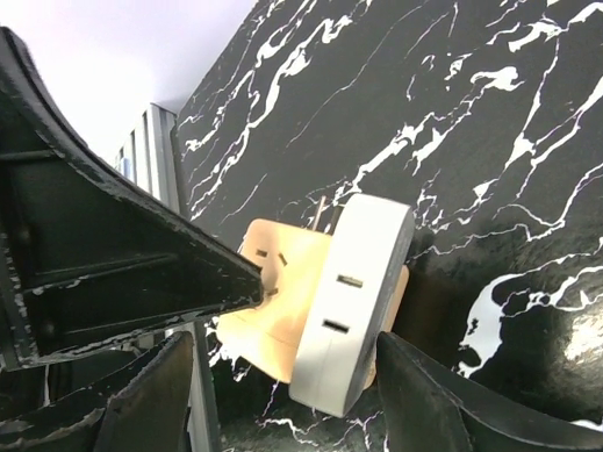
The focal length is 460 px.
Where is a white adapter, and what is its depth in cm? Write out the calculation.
Pixel: (372, 237)
Edge pixels: (317, 408), (385, 198)
Span in the image = sqrt((385 - 317)^2 + (408 - 198)^2) = 221 px
Physical span ≈ 6.5 cm
Depth = focal length * physical span / span in the image = 460 * 6.5 / 221 = 13.5 cm
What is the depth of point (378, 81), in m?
0.240
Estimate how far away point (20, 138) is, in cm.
12.6
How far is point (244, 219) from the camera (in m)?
0.307
